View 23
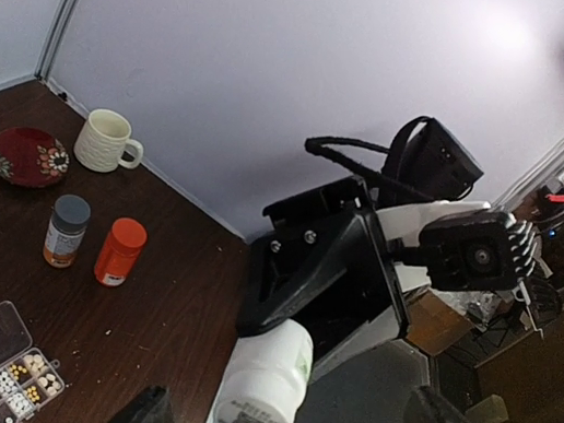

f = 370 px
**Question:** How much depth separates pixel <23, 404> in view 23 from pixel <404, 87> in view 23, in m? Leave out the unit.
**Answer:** 0.319

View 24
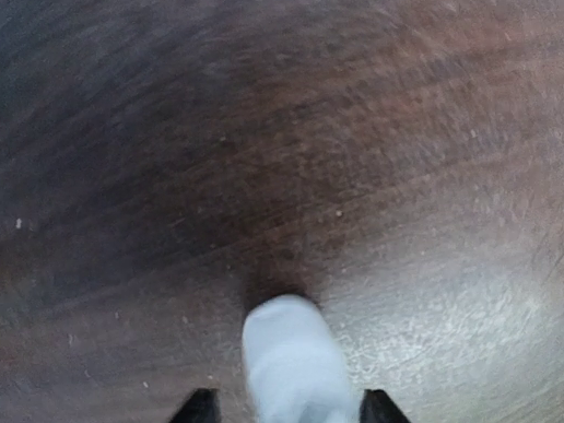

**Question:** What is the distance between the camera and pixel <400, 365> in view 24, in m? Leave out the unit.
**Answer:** 0.136

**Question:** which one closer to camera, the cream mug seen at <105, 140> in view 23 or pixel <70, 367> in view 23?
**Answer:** pixel <70, 367> in view 23

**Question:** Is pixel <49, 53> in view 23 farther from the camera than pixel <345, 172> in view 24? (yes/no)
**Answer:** Yes

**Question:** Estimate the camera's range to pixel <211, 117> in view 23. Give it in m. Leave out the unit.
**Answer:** 0.741

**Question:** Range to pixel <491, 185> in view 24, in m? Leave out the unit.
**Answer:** 0.125

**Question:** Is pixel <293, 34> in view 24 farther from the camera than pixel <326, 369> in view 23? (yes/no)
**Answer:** No

